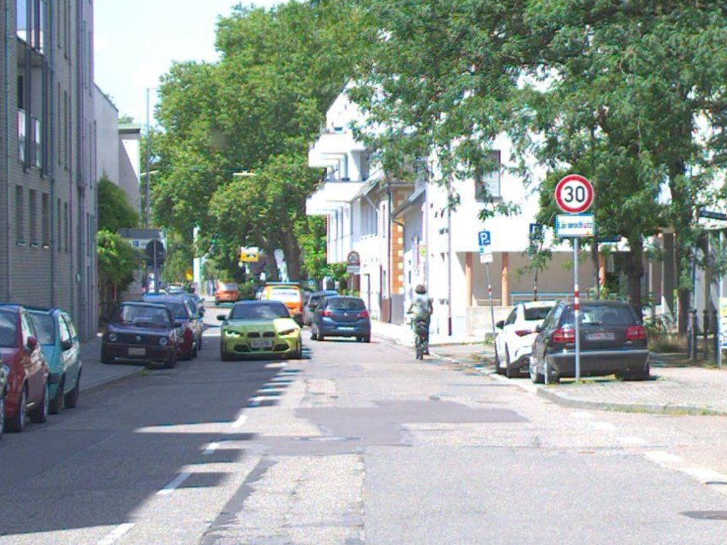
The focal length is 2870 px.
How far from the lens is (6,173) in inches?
2200

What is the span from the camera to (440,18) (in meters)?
55.5

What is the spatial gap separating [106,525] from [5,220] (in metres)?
36.2

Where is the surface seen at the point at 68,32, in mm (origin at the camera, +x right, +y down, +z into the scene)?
(-7049, -5691, 69124)

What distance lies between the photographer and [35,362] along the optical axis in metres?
34.0

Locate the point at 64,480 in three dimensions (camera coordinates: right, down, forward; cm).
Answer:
(-257, 178, 2480)

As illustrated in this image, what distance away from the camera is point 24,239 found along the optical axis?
60.2 metres

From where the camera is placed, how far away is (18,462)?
2750cm

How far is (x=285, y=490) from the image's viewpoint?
22926 millimetres

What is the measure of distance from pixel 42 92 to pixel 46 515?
42.2 metres

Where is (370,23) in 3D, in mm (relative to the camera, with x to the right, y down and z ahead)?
(149, -5536, 64580)

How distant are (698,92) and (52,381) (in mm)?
20749

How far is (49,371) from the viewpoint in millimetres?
34246

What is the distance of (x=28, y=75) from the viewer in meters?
60.2

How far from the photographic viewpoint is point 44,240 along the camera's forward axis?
209ft
